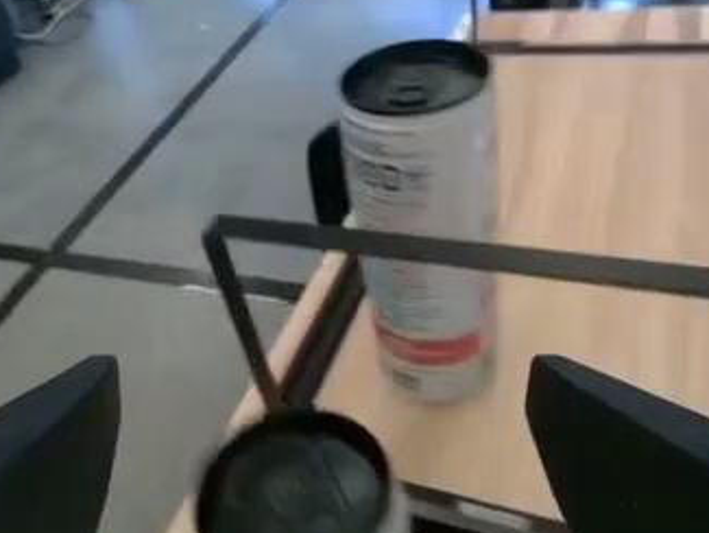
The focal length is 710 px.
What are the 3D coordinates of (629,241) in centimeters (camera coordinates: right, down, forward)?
(14.8, -1.4, 41.0)

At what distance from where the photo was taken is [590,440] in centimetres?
9.5

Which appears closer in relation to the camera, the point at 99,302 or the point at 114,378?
the point at 114,378

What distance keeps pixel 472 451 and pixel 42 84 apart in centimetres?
333.1

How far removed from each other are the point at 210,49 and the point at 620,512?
325.8cm

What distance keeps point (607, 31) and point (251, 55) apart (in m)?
2.57

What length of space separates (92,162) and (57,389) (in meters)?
2.58

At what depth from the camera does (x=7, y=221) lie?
2236 mm

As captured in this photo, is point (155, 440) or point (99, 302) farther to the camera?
point (99, 302)

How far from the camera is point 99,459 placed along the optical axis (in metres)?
0.09

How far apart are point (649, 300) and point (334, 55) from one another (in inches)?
102.65

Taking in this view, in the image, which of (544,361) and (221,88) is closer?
(544,361)

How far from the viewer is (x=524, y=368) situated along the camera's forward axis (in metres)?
0.35

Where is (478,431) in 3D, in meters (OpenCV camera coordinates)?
(0.054, 0.074, 0.328)

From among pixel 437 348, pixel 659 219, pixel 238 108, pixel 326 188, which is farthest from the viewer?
pixel 238 108

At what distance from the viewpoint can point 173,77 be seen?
295.0 cm

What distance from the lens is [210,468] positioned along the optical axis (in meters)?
0.20

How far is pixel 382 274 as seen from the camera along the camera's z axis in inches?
11.50

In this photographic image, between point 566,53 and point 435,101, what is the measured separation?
1.318ft

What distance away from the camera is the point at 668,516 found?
0.08 m

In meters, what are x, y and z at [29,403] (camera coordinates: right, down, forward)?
(-0.040, 0.017, 0.082)

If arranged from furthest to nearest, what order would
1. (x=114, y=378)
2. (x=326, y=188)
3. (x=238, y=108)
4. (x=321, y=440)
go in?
(x=238, y=108), (x=326, y=188), (x=321, y=440), (x=114, y=378)

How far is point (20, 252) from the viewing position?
2.10 metres
